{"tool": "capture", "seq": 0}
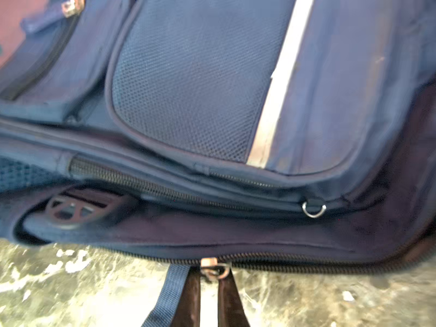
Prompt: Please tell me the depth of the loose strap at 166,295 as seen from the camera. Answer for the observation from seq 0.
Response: 0.106 metres

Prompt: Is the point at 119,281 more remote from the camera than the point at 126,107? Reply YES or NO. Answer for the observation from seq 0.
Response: YES

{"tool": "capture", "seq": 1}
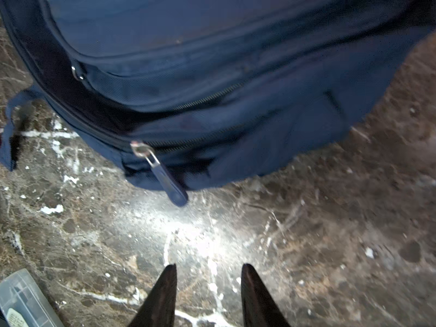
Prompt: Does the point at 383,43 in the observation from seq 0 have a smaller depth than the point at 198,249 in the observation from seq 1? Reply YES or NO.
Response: YES

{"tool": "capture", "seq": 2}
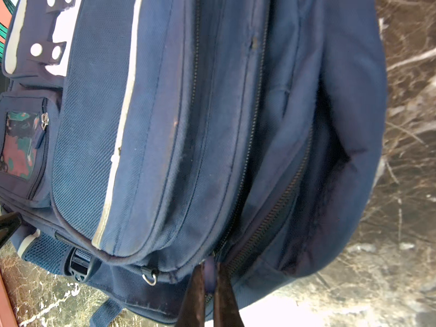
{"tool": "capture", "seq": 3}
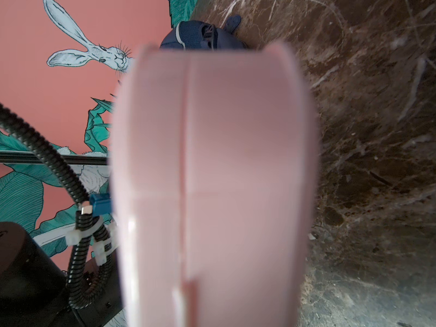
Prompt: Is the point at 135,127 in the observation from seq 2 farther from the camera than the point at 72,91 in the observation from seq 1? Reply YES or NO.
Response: NO

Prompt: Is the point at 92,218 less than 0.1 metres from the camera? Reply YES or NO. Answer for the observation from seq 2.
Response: NO

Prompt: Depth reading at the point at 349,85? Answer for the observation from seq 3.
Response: 0.175 metres

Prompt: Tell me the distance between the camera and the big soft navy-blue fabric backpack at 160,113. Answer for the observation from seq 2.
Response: 0.095 metres

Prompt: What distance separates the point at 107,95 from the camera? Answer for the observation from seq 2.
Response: 0.130 metres

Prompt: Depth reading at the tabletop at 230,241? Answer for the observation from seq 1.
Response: 0.177 metres

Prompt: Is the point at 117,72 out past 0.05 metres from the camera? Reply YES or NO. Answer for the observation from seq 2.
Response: YES

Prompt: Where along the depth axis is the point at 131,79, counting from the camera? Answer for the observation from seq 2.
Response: 0.114 metres

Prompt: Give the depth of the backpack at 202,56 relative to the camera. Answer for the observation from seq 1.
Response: 0.114 metres

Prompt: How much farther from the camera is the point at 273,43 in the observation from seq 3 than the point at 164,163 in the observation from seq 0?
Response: 0.141 metres

